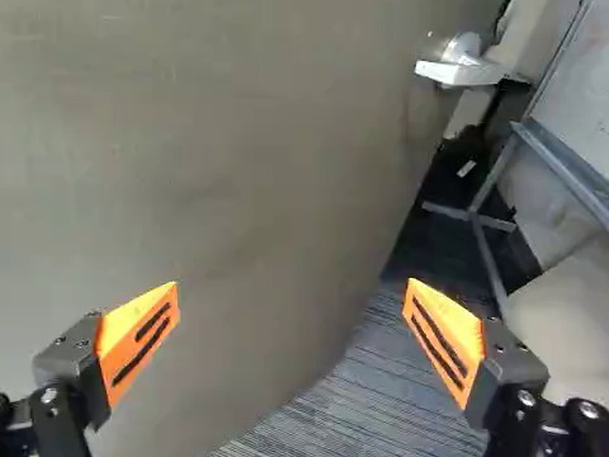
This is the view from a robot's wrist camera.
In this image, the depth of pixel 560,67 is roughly 50.9 inches.
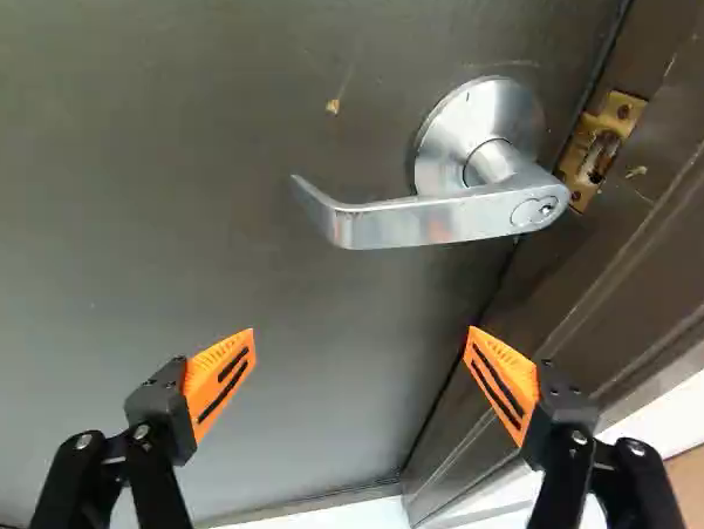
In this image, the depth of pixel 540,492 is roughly 3.3 inches.
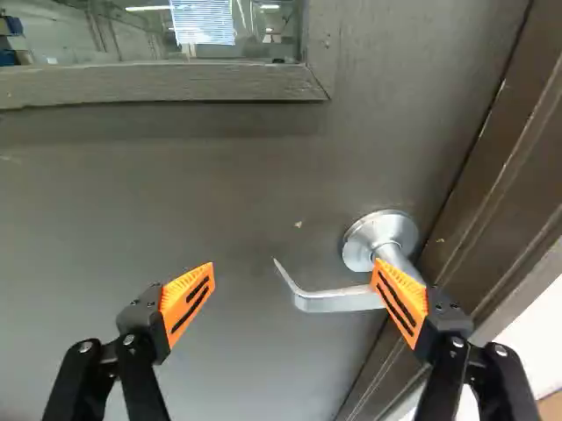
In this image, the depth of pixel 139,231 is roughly 7.9 inches.
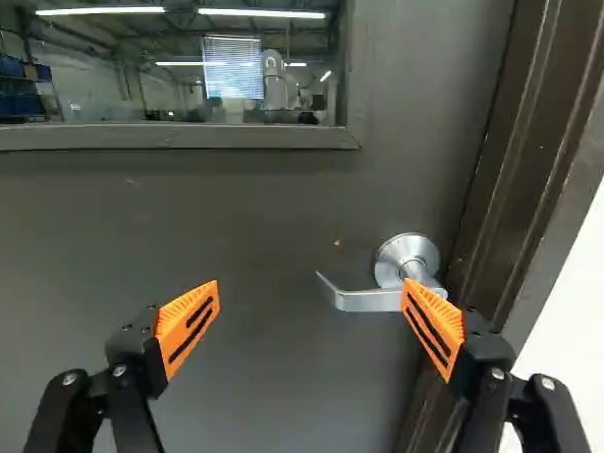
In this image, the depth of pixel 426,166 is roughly 10.4 inches.
